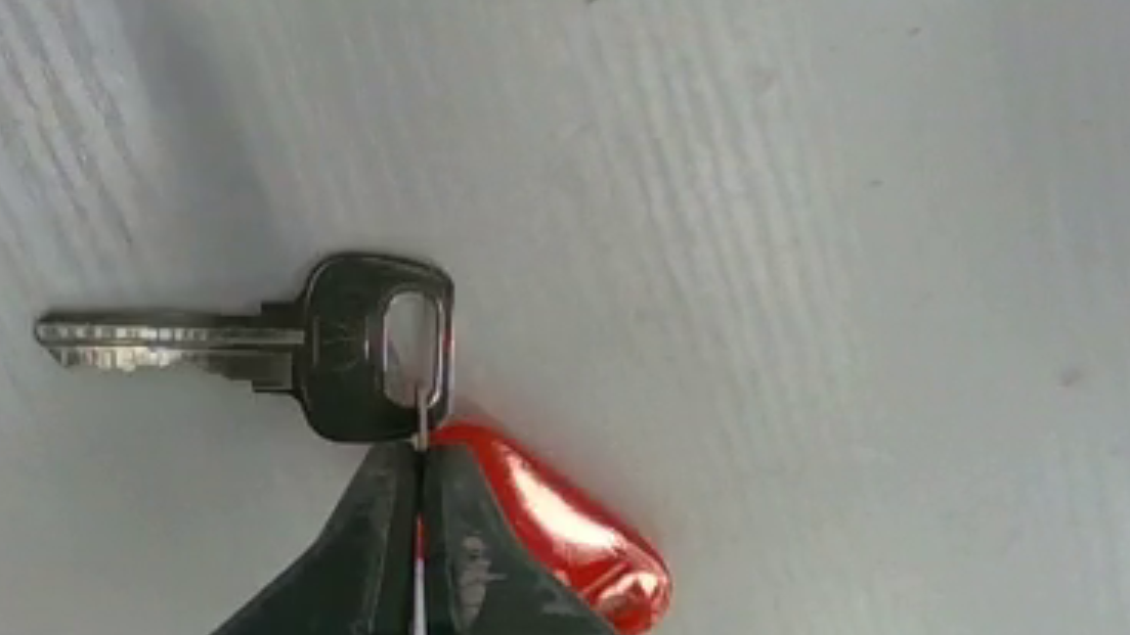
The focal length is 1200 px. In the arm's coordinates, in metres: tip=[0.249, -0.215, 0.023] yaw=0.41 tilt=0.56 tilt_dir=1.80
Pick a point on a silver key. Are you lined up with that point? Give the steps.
Silver key: pixel (244, 342)
Where the gripper would land: (408, 432)
Error right in the picture: about -0.020 m
Error up in the picture: about 0.014 m
Picture right, in the arm's axes = (cos(yaw), sin(yaw)) = (cos(0.41), sin(0.41)) = (0.917, 0.399)
Picture up, in the arm's axes = (-sin(yaw), cos(yaw)) = (-0.399, 0.917)
Move = error right * picture right + error up * picture up = -0.020 * (0.917, 0.399) + 0.014 * (-0.399, 0.917) = (-0.024, 0.005) m
Target = tip + move = (0.249, -0.215) + (-0.024, 0.005) = (0.225, -0.210) m
Length of the move = sqrt((-0.024)^2 + 0.005^2) = 0.025 m
Lined up (within 0.02 m)? 0.025 >= 0.02, so no
